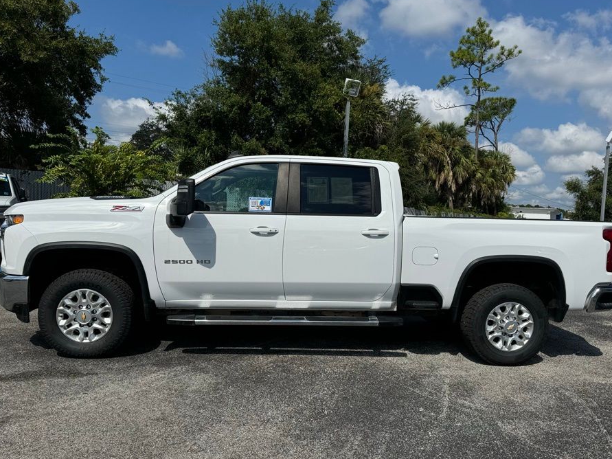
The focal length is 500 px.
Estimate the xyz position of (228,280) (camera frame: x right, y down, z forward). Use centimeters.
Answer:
(-72, 47, 461)

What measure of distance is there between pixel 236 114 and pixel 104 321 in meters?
15.8

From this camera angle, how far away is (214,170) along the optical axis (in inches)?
186

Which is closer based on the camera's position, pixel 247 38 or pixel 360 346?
pixel 360 346

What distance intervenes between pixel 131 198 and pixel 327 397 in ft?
8.86

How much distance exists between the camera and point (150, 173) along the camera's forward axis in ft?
34.4

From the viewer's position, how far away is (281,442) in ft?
10.4

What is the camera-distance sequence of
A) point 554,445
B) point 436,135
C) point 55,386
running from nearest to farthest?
point 554,445 < point 55,386 < point 436,135

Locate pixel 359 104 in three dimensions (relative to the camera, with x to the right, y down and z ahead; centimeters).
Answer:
(232, -543, 2162)

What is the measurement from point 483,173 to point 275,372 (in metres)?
28.3

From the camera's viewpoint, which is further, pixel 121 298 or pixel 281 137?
pixel 281 137

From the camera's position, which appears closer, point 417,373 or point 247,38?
point 417,373

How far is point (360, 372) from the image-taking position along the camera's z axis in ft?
14.6

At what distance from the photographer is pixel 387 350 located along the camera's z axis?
5.18 metres

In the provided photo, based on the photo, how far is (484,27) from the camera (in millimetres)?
33591

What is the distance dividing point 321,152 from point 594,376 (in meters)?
16.6

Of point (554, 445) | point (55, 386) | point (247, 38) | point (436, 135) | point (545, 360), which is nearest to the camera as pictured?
point (554, 445)

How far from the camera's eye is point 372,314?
4.80 m

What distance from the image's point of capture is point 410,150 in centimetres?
2653

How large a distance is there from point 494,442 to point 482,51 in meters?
35.0

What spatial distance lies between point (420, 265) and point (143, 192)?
305 inches

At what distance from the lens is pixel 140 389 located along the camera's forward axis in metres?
3.97

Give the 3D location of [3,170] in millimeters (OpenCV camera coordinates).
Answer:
(-10650, -2090, 17613)
